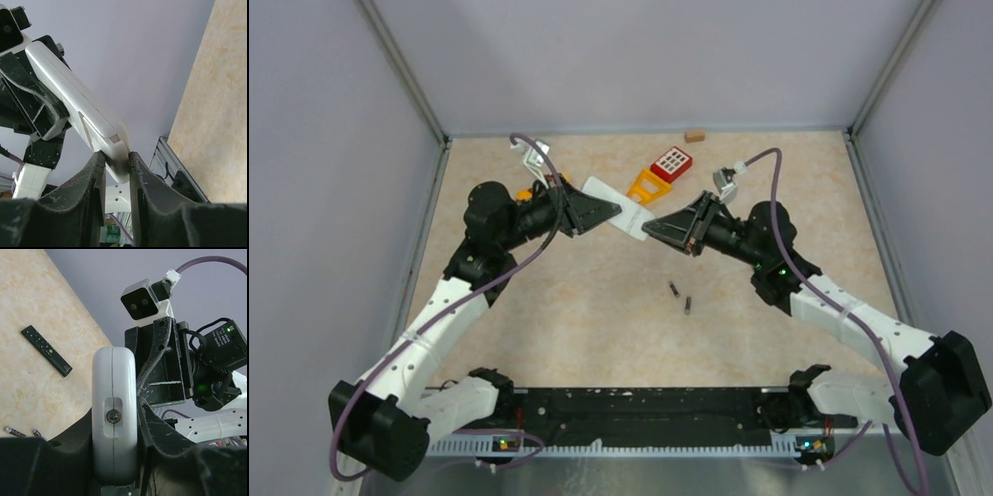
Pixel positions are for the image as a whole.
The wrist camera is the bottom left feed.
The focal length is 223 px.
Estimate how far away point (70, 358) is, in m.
0.626
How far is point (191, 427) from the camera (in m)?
0.548
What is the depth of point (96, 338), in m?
0.767
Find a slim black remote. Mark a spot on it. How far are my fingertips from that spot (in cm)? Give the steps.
Where the fingertips would meet: at (121, 401), depth ~ 14.9 cm
Slim black remote: at (46, 350), depth ~ 55.3 cm
Ahead = object depth - fingertip depth = 55.3 - 14.9 = 40.4 cm
Right of the fingertips ~ -18.7 cm
Down from the fingertips ~ -7.4 cm
Distance = sqrt(ahead**2 + right**2 + down**2) = sqrt(40.4**2 + (-18.7)**2 + (-7.4)**2) = 45.1 cm
